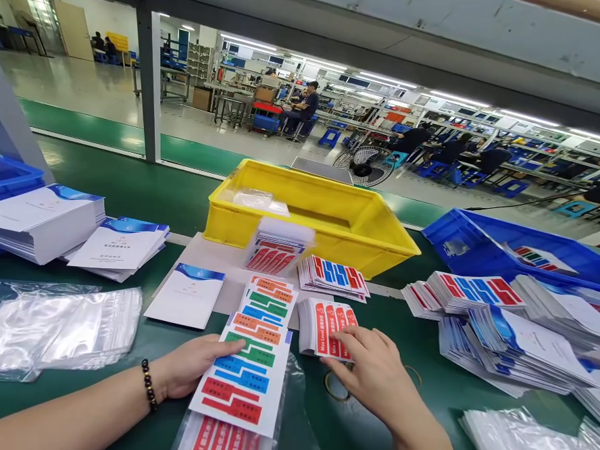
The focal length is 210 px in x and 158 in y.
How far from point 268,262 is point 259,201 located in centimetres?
31.7

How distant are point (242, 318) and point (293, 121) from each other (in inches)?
217.01

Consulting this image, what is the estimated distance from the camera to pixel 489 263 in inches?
30.25

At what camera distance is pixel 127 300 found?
30.7 centimetres

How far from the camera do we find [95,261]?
0.28 metres

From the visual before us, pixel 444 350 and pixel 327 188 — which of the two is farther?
pixel 327 188

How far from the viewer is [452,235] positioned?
0.91 m

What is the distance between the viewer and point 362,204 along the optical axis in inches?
31.09

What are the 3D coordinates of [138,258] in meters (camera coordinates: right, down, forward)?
(-0.271, 0.078, 0.314)

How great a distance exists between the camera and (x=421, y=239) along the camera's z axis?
1009 millimetres

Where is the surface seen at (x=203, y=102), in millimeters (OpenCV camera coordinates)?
(-2101, -3590, 4240)

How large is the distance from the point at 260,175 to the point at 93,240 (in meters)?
0.52

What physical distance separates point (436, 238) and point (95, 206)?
1.08m

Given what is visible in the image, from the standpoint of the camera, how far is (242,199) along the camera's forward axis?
677mm

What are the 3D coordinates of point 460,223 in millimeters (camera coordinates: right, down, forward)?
(534, -8, 885)

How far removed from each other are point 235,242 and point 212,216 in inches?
4.47

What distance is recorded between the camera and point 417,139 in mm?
5001

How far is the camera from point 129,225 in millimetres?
354

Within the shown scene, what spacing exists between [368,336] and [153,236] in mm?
412
